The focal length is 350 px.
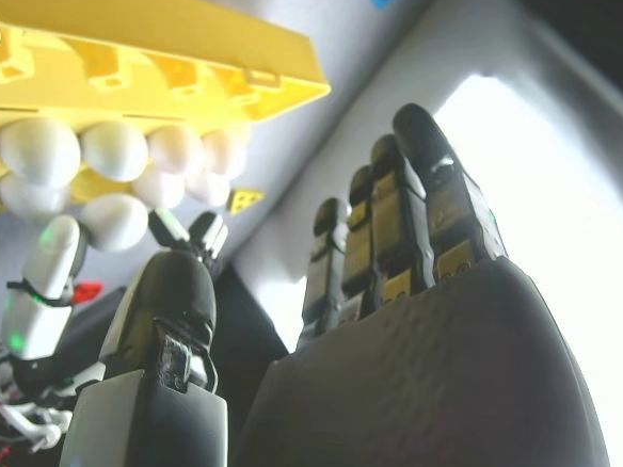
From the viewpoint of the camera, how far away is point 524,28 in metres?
0.295

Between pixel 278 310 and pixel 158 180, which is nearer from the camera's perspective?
pixel 158 180

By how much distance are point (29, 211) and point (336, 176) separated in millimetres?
313

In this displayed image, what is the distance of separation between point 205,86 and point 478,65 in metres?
0.246

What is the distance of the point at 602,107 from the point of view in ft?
0.896

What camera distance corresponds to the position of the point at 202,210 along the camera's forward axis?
1.395ft

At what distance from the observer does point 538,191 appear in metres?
0.317

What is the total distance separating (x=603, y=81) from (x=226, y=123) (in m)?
0.304

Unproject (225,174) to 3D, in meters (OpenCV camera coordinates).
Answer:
(-0.070, -0.048, 0.290)

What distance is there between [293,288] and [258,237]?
0.338 feet

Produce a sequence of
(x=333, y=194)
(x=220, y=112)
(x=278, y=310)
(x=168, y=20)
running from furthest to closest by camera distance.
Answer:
(x=278, y=310)
(x=333, y=194)
(x=220, y=112)
(x=168, y=20)

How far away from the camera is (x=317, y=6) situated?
267mm

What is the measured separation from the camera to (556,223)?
1.037ft

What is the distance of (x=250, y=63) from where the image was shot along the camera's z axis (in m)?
0.192

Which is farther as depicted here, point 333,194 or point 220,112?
point 333,194

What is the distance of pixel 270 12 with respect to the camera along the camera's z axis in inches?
9.81

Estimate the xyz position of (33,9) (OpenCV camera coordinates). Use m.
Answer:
(-0.095, -0.077, 0.124)

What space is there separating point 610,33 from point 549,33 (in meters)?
0.043

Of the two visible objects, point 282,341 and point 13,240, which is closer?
point 13,240

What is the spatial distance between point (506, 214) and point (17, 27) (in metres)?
0.370

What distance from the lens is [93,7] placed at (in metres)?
0.139

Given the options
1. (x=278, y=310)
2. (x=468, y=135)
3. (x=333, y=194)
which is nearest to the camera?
(x=468, y=135)

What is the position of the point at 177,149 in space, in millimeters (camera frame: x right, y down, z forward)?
(-93, -58, 250)
